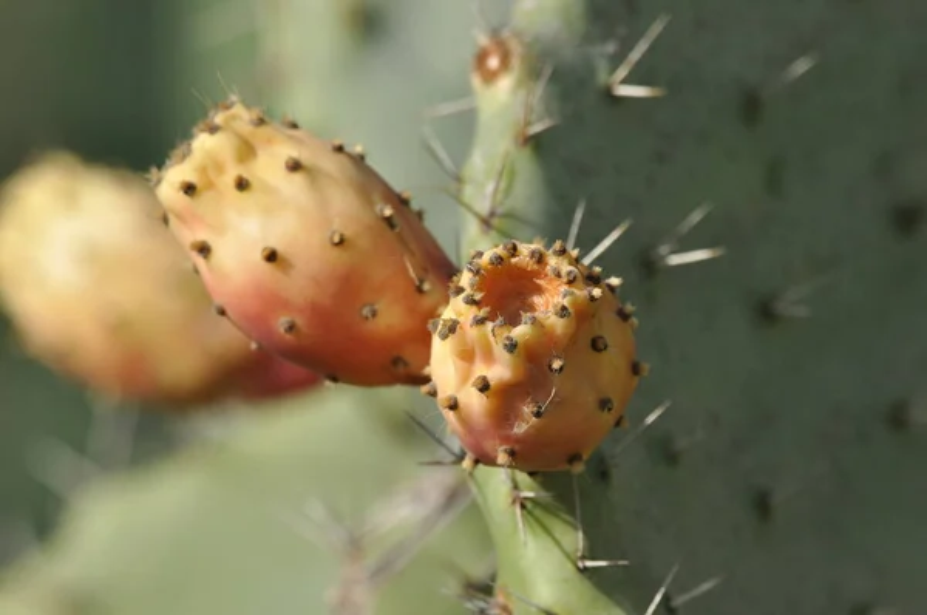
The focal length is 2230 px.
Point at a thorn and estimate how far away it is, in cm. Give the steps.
Position in the image: (581, 536)
Edge pixels: (572, 473), (597, 567)
Size in the image = sqrt((597 - 572)^2 + (567 - 473)^2) = 97 px
Real size: about 2.1 cm
Depth = focal length * real size / size in the image = 2230 * 2.1 / 97 = 48.3 cm
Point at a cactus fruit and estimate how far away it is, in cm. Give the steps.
Position in the image: (306, 248)
Edge pixels: (192, 139), (427, 359)
Size in the image = sqrt((427 - 192)^2 + (359 - 139)^2) = 322 px
Real size: about 6.8 cm
Depth = focal length * real size / size in the image = 2230 * 6.8 / 322 = 47.1 cm
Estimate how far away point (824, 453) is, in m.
0.602
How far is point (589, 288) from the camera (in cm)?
43.7
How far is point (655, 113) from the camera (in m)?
0.556
